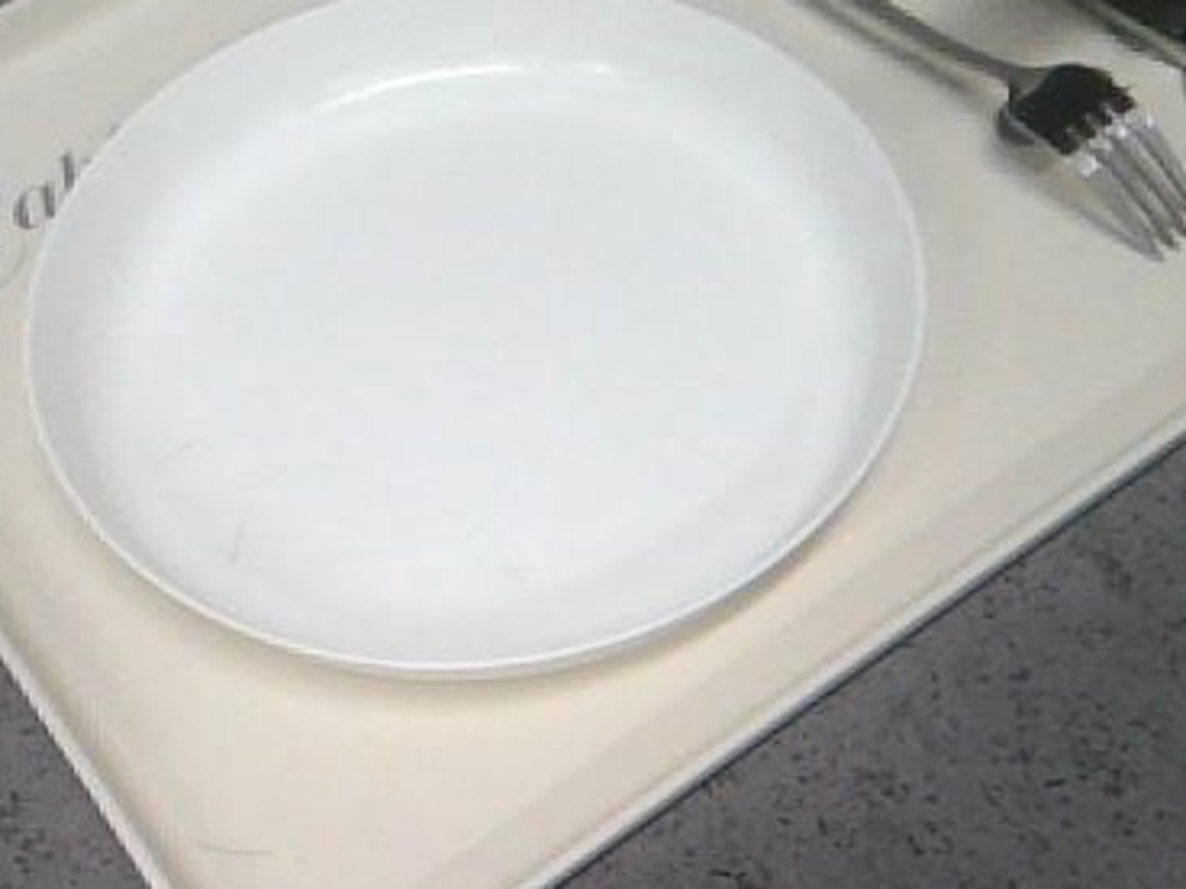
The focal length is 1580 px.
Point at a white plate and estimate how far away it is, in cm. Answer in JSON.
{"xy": [475, 320], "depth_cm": 34.1}
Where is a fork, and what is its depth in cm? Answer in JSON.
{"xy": [1074, 111], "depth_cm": 34.0}
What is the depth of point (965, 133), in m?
0.36
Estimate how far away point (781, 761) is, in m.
0.29
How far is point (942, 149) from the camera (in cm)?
35.4
